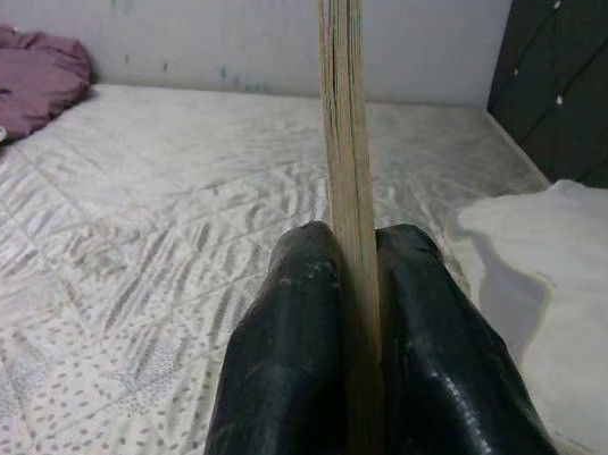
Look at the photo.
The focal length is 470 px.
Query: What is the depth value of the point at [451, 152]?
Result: 1133 mm
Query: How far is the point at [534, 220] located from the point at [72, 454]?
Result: 601 mm
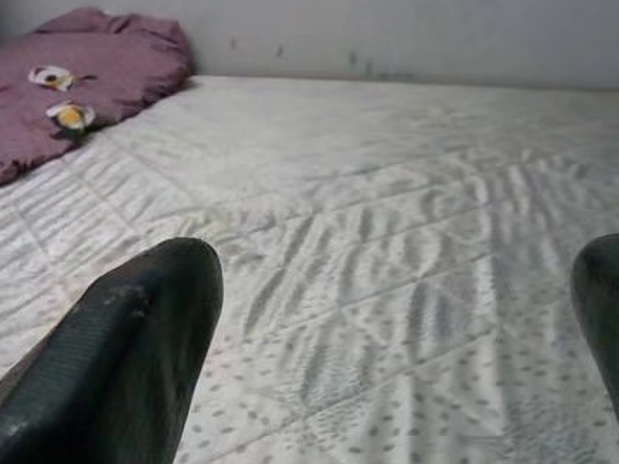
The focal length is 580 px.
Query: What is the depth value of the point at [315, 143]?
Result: 960 mm
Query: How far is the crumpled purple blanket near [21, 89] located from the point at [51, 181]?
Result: 493 mm
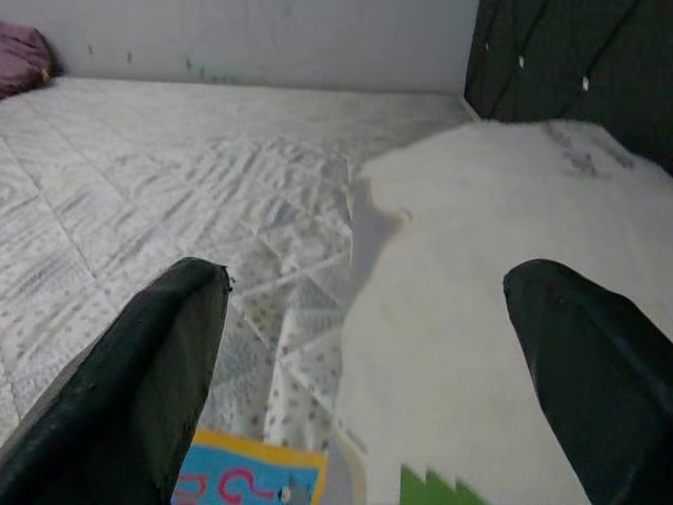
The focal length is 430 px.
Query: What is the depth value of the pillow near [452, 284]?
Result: 252 mm
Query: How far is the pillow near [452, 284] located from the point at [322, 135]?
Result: 736 mm
